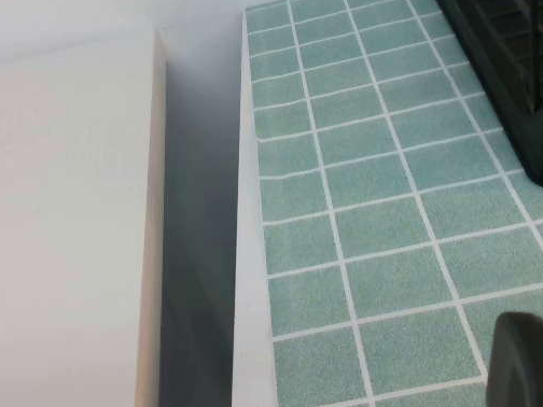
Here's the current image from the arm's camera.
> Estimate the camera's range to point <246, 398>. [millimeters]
About 294 mm
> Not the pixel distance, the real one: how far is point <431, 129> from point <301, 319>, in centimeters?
About 16.4 cm
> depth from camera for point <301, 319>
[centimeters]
About 32.1 cm
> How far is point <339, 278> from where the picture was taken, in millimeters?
About 335 mm
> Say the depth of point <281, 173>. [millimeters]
About 412 mm
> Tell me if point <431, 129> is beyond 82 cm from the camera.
Nope
